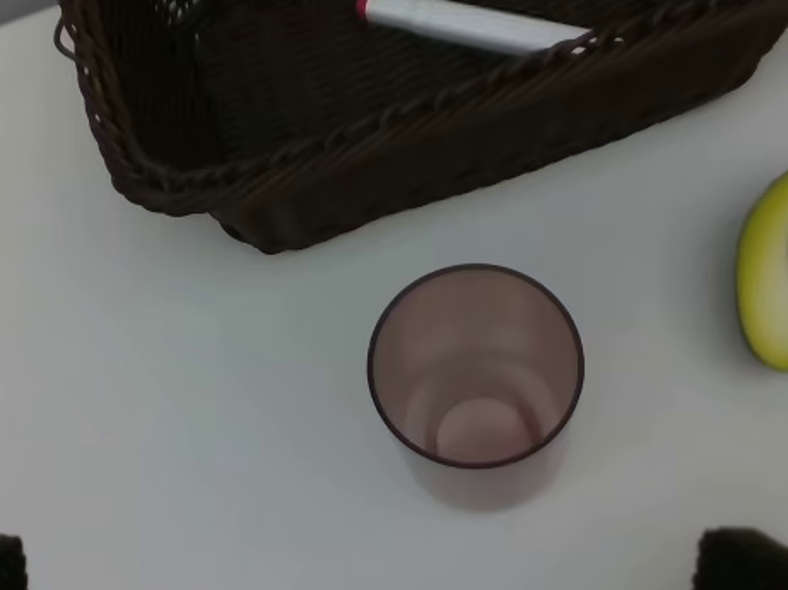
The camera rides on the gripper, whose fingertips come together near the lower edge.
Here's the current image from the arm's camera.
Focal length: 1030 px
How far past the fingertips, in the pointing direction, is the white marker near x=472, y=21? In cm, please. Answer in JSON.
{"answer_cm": 38.9}
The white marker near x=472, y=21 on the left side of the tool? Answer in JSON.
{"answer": false}
